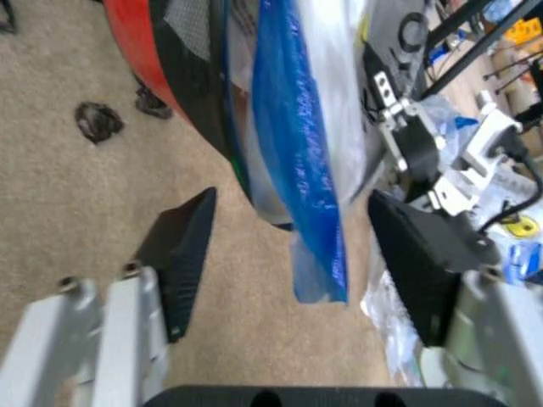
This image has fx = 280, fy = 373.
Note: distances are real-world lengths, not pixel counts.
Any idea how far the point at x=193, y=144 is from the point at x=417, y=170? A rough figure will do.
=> 39cm
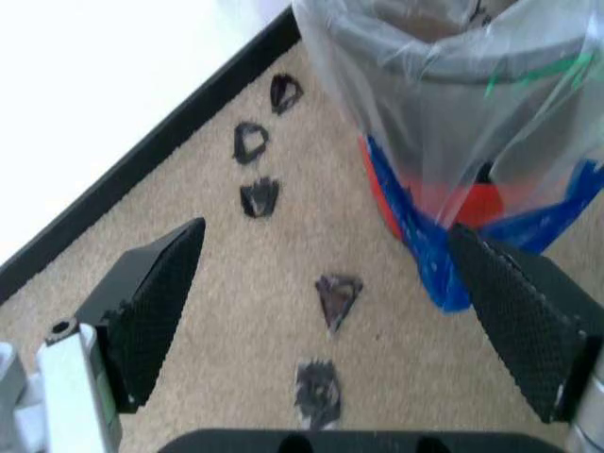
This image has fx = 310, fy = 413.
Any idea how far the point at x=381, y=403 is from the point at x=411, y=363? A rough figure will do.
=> 5cm
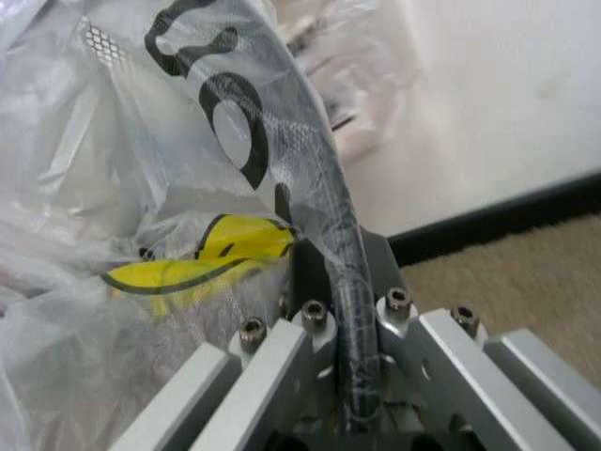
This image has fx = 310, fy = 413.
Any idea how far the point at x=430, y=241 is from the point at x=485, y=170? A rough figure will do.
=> 10cm
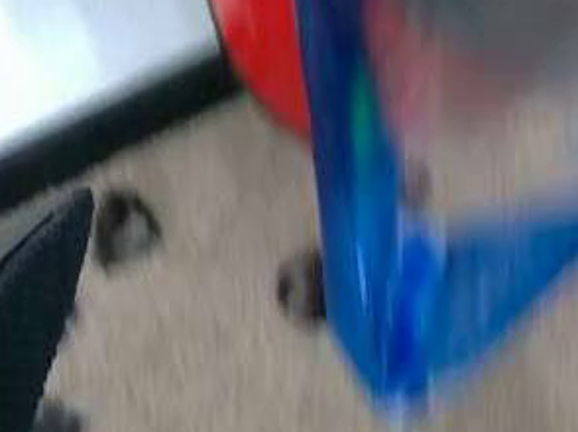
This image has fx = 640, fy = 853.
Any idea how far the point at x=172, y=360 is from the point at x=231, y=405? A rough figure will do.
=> 5cm
